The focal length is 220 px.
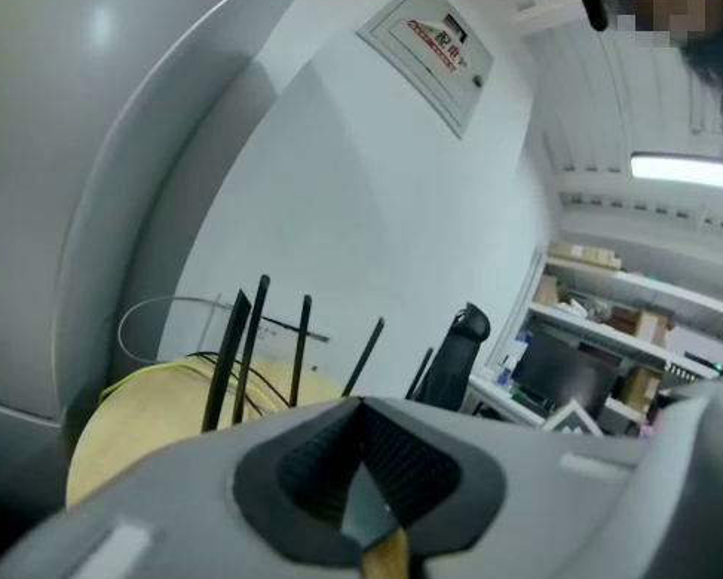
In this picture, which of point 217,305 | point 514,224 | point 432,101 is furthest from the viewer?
point 514,224

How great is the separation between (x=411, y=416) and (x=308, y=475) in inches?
1.79

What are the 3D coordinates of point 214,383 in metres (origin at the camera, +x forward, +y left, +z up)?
(0.140, 0.109, -0.071)

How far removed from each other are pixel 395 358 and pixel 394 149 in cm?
65.0

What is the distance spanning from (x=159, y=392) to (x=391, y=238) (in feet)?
1.968

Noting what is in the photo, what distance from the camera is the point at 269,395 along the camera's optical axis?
36.4 centimetres

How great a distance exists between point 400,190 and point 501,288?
1193mm

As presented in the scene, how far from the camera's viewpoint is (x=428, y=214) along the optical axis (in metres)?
0.654

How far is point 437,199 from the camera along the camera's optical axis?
65.5 cm

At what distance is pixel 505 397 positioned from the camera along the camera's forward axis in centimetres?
108.5

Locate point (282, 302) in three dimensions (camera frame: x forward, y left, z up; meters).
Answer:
(0.514, 0.188, -0.031)

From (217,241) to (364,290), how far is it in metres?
0.385

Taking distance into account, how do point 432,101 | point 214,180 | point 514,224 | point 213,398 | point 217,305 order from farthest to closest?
point 514,224
point 432,101
point 214,180
point 217,305
point 213,398

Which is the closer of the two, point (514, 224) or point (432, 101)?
point (432, 101)

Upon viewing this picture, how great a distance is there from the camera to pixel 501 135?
0.737 meters

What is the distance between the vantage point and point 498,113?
27.70 inches

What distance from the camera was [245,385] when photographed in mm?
218

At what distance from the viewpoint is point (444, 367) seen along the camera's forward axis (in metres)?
0.987

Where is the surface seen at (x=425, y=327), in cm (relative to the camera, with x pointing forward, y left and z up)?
(78.1, -22.8, -13.5)

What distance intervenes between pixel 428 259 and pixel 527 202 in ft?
4.248

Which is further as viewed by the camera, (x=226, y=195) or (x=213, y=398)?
(x=226, y=195)

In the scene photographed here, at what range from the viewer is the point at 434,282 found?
2.432ft
